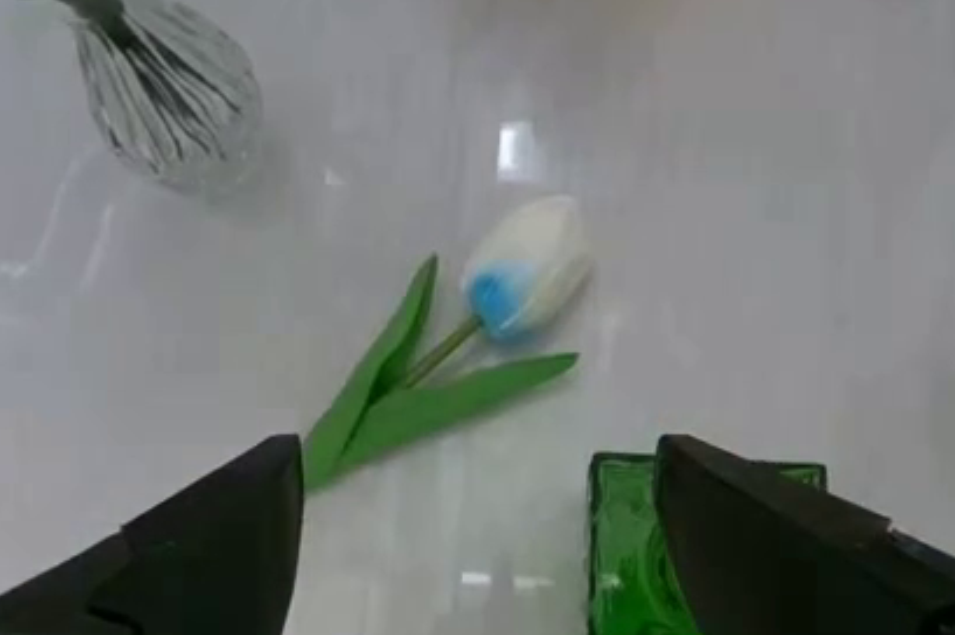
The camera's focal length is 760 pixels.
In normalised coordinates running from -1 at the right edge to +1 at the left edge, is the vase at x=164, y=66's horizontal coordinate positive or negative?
Positive.

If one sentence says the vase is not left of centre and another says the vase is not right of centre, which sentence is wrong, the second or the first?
The first.

